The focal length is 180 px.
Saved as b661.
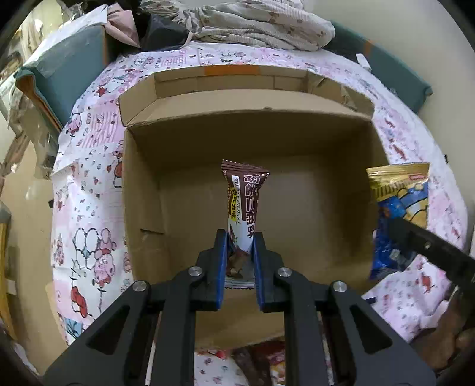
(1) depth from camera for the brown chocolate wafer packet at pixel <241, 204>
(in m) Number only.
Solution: 0.108
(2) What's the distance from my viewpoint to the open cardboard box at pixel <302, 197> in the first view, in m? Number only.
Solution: 0.243
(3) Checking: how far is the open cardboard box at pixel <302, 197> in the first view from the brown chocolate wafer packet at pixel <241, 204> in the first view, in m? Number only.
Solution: 0.159
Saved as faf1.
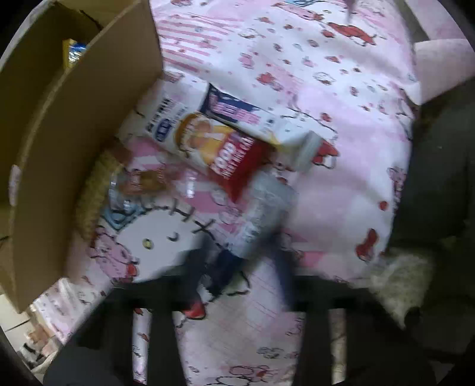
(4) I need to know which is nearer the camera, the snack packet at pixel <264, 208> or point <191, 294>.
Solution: point <191, 294>
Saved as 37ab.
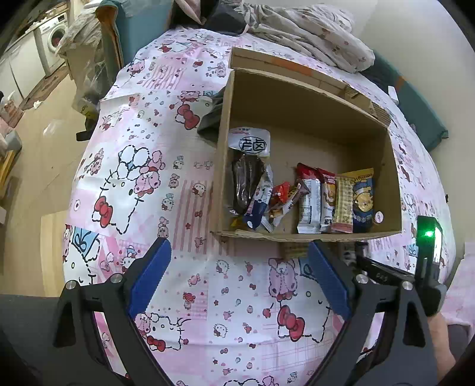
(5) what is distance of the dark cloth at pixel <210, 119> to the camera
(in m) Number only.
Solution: 0.276
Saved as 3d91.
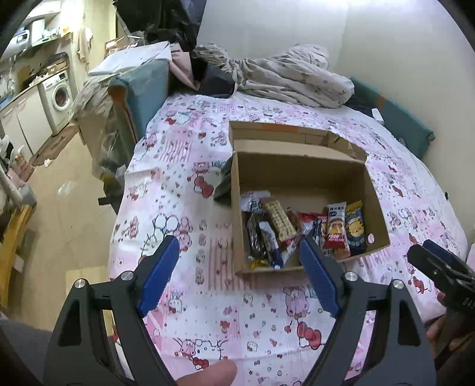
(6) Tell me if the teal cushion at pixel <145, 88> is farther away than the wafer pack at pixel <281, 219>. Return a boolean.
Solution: True
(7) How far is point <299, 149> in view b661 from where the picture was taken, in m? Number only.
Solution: 0.239
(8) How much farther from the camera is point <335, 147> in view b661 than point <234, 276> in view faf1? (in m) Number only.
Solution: 0.126
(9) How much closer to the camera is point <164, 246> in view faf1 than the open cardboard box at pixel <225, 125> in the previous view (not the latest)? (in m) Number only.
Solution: 0.041
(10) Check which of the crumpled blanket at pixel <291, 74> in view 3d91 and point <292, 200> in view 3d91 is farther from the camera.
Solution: crumpled blanket at pixel <291, 74> in view 3d91
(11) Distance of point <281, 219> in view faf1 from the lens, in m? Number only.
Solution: 0.116
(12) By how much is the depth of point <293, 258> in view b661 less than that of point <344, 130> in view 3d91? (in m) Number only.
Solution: 0.507
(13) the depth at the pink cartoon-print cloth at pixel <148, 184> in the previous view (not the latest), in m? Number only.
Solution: 0.233
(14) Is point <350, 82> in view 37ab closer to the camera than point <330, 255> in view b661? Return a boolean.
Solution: False
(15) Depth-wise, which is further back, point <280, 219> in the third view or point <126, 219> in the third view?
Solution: point <280, 219> in the third view
